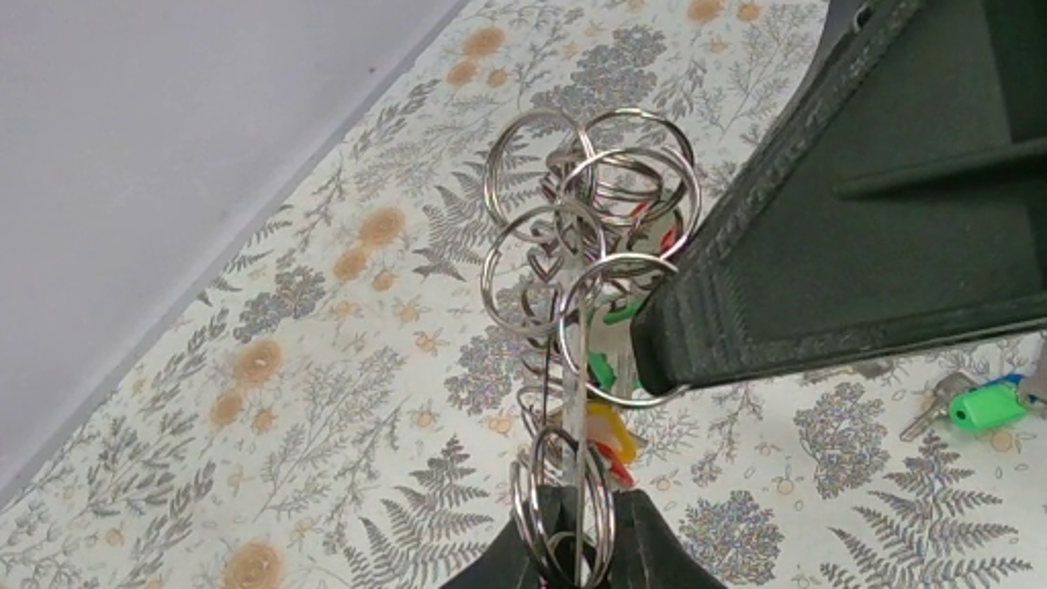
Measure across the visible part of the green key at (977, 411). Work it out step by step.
Real span ≈ 3.8 cm
Endpoints: (951, 420), (1017, 398)
Span in pixels = √((1017 - 951)² + (420 - 398)²) = 70 px
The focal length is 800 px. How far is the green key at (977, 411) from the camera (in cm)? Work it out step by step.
Depth = focal length × real span / span in pixels = 800 × 3.8 / 70 = 43.4 cm
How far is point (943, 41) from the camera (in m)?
0.118
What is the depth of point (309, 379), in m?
0.592
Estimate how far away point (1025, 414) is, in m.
0.441
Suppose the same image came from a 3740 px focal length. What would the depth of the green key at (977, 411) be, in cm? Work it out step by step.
Depth = focal length × real span / span in pixels = 3740 × 3.8 / 70 = 203.0 cm
